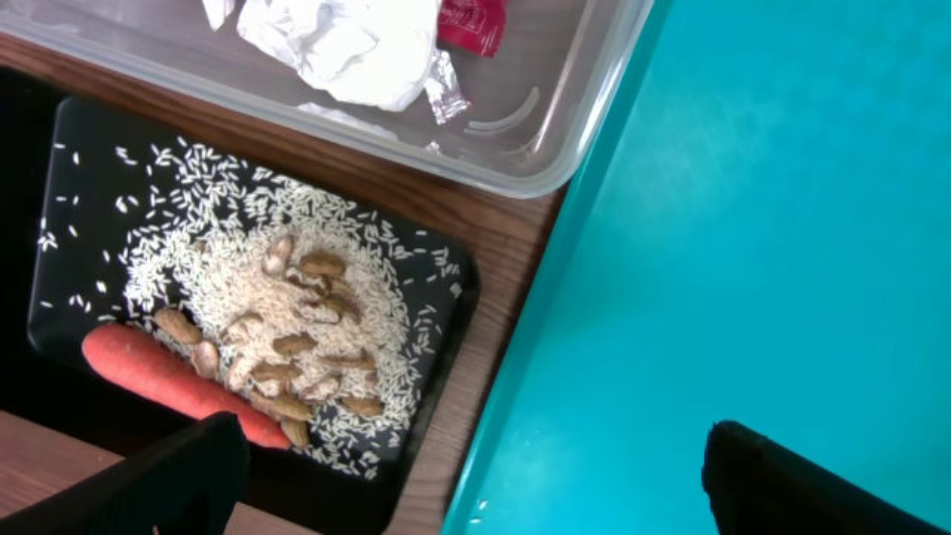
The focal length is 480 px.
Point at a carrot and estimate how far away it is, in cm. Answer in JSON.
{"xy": [127, 357], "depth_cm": 27.8}
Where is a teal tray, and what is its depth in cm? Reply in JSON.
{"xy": [740, 294], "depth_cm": 25.9}
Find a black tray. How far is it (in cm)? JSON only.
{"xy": [57, 394], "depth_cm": 29.8}
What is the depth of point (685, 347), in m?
0.268
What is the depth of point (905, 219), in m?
0.243
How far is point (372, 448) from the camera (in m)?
0.300
